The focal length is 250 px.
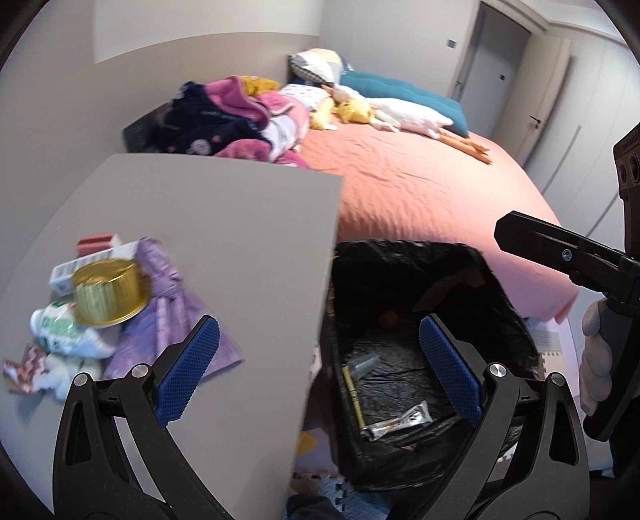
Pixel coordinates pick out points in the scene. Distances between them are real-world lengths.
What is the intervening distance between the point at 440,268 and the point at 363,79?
5.510 feet

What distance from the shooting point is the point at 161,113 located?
450 mm

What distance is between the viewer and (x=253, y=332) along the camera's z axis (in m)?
0.195

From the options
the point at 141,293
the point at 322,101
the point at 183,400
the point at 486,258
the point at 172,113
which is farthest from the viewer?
the point at 322,101

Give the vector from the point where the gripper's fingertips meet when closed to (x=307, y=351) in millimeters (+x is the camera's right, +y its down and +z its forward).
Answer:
(-11, 45, 61)

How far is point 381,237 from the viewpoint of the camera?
787mm

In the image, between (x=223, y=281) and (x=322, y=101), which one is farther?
(x=322, y=101)

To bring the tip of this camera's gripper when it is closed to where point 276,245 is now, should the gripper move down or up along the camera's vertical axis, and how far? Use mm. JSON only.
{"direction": "up", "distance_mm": 44}

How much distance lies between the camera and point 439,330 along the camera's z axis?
0.091 m

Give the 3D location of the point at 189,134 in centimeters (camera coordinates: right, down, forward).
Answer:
(-28.8, -26.1, 43.6)

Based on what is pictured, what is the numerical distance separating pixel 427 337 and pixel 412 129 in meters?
1.499

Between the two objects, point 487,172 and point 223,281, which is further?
point 487,172

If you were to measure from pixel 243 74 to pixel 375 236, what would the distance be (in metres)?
0.871

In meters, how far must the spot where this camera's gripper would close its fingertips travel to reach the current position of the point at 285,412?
0.092

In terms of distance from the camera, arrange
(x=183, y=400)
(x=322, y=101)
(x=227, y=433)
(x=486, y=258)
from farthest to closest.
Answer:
(x=322, y=101), (x=486, y=258), (x=227, y=433), (x=183, y=400)

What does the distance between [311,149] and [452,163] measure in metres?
0.760

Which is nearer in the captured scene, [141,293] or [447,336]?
[447,336]

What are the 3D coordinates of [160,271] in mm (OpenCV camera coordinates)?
(-144, 15, 187)

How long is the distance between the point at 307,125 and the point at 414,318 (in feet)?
2.668

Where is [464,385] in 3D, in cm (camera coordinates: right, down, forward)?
(4.9, 4.4, 6.4)

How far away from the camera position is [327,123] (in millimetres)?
1136

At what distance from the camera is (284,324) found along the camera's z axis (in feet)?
0.666

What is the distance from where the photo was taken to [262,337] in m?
0.193

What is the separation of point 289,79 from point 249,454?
6.261 ft

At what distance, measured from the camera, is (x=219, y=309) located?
0.202m

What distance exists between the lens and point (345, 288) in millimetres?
464

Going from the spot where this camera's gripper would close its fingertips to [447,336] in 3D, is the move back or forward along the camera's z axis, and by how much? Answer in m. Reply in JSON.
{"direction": "back", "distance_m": 0.045}
